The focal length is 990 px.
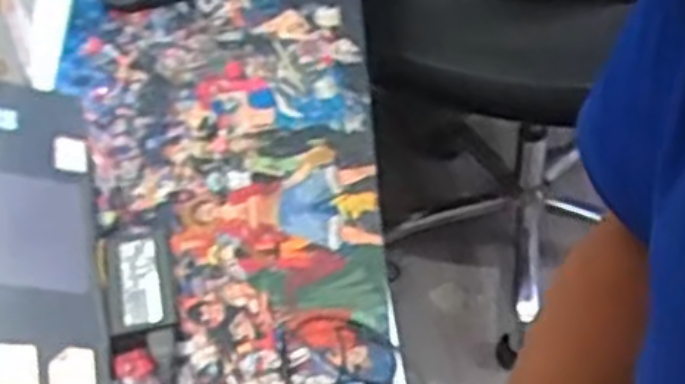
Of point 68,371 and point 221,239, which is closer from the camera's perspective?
point 68,371

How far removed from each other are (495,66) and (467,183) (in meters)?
0.76

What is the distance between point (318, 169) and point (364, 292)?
140 mm

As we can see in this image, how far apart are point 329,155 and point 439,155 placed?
3.664ft

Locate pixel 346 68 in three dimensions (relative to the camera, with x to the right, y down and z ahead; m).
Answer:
(0.005, -0.117, 0.949)

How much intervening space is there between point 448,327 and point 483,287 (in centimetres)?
11.8

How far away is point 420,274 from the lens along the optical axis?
174.3 centimetres

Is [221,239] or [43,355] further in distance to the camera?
[221,239]

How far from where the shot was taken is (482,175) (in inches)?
79.05

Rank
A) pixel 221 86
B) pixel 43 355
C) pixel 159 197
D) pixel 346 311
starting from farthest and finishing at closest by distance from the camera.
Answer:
pixel 221 86 → pixel 159 197 → pixel 346 311 → pixel 43 355

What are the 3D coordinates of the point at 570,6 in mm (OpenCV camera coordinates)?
(293, -238, 1265)

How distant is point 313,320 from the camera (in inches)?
29.42

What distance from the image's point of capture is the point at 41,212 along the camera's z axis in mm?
783

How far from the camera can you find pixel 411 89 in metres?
1.46

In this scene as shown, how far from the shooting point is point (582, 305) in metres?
0.45

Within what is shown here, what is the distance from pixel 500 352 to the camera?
161.0 centimetres

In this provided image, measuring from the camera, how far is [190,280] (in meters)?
0.78

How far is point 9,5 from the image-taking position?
93.4 cm

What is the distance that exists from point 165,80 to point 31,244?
253mm

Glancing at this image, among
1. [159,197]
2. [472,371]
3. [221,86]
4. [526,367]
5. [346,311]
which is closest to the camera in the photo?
[526,367]

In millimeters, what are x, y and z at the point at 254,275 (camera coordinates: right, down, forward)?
(-69, 67, 783)

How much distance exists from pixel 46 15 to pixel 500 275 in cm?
102.5

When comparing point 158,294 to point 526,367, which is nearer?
point 526,367
